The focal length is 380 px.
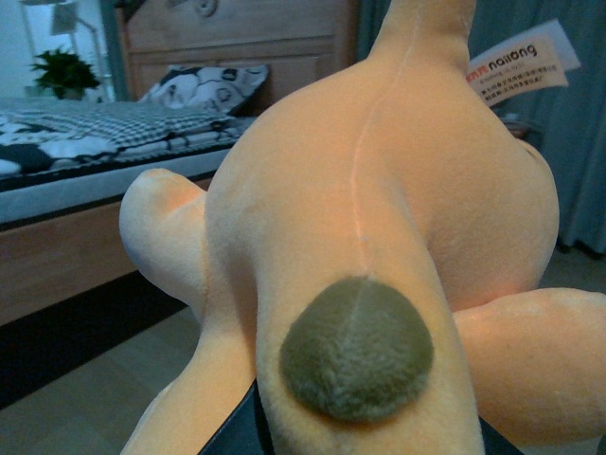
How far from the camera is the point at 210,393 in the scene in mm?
95

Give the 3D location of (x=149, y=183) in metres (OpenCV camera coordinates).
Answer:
(-0.060, -0.019, 0.147)

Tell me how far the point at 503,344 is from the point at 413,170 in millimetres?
50

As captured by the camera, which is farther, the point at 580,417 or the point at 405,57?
the point at 405,57

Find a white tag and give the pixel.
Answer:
(522,62)

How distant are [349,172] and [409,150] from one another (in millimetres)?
28

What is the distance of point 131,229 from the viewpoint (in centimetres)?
14.2

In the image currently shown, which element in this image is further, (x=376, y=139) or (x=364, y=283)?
(x=376, y=139)

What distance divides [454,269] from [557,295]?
0.03 metres

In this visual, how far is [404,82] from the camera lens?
0.12m

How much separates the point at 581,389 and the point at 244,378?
8.0 cm

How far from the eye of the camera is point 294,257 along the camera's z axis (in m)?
0.07

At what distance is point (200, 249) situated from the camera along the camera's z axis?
4.56 inches

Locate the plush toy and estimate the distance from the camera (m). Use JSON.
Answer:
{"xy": [379, 208], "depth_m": 0.077}

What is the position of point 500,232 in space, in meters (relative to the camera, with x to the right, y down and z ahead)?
(0.057, 0.000, 0.109)

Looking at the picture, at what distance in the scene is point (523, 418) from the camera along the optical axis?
9.1 cm

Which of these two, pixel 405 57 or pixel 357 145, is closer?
pixel 357 145

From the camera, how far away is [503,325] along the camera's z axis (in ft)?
0.32

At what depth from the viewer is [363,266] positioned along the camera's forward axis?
0.07 metres
